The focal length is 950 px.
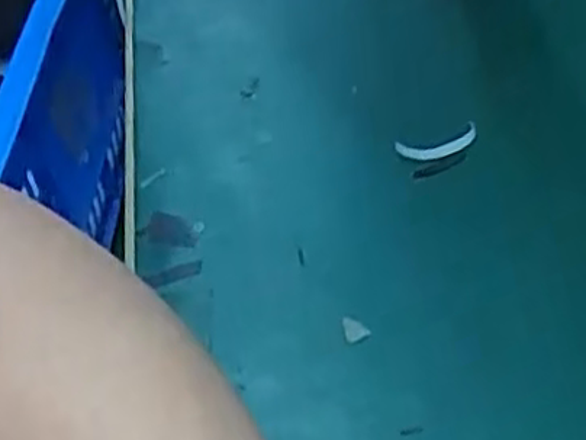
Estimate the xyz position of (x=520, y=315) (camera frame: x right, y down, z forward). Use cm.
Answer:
(7.9, 3.3, 32.9)

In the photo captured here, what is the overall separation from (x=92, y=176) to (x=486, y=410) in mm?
399

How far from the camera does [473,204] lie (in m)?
0.369

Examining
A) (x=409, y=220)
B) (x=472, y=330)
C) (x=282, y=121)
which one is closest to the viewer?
(x=472, y=330)

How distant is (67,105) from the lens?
0.596 meters

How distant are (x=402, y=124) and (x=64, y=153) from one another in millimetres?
277

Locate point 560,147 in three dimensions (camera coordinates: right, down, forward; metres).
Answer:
(0.110, -0.030, 0.386)

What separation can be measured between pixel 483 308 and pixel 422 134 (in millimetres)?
90

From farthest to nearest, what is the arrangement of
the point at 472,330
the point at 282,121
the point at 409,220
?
1. the point at 282,121
2. the point at 409,220
3. the point at 472,330

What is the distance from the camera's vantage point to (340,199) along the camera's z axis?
37.7cm

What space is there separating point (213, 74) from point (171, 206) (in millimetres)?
81

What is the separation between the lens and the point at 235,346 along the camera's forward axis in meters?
0.330

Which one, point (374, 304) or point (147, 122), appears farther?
point (147, 122)

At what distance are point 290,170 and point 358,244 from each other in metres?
0.050

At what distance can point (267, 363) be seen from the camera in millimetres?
325

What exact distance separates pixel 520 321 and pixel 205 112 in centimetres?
16.7

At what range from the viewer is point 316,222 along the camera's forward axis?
367 mm

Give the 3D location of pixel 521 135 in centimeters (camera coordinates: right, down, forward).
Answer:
(9.5, -3.5, 39.1)

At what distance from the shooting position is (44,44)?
0.527 meters

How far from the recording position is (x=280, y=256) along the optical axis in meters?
0.353

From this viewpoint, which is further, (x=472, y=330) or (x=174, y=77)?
(x=174, y=77)

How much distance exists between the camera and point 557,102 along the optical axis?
40.6 cm

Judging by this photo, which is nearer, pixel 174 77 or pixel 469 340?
pixel 469 340
